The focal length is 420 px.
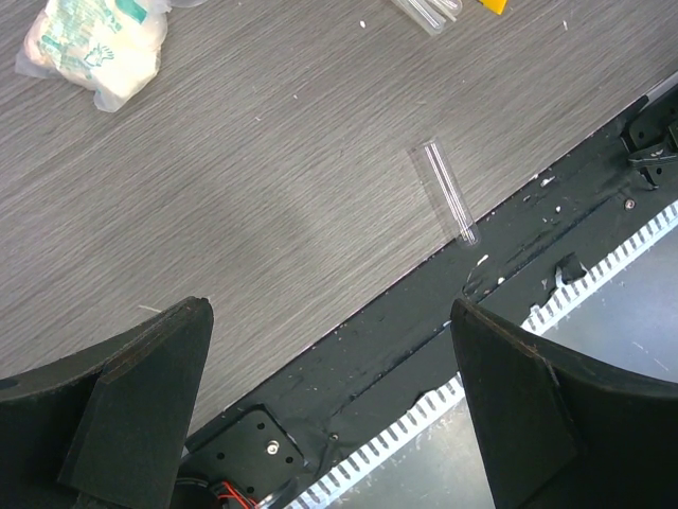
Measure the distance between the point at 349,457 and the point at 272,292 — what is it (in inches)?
6.44

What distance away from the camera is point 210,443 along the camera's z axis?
1.120 feet

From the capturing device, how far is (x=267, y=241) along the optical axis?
0.33 m

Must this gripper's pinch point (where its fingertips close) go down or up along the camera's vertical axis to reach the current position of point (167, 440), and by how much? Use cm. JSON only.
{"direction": "down", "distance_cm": 3.1}

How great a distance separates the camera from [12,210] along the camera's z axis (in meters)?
0.29

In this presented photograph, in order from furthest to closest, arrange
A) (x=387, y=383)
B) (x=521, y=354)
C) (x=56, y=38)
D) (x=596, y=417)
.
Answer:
(x=387, y=383)
(x=56, y=38)
(x=521, y=354)
(x=596, y=417)

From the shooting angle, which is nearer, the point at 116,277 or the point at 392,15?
the point at 116,277

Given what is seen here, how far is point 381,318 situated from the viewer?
14.15 inches

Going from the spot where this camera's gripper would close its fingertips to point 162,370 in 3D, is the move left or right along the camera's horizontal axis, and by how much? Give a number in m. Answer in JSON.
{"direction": "left", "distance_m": 0.042}

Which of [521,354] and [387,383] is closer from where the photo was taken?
[521,354]

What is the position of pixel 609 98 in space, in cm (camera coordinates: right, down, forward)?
(25.0, -14.7, 38.1)

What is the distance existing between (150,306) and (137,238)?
54 millimetres

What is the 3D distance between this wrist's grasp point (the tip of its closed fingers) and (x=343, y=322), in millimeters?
208

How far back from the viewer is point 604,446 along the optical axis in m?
0.07

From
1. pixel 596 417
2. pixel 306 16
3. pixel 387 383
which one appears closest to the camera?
pixel 596 417

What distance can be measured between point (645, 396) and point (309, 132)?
0.995ft

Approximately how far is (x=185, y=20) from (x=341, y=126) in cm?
13.8

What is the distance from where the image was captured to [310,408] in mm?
354

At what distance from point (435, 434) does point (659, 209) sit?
308 mm

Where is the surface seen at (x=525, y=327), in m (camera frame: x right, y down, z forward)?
(0.174, 0.066, 0.387)

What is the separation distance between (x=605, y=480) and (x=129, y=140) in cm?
33.4

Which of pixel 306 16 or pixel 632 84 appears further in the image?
pixel 632 84

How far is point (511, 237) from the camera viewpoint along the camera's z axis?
376 millimetres

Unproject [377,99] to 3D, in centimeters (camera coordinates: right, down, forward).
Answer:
(3.1, -12.9, 33.9)

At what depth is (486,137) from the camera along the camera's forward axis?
0.36 meters

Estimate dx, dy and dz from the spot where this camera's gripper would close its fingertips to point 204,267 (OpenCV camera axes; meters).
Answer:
(-0.103, -0.010, 0.177)

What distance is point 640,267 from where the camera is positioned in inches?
16.04
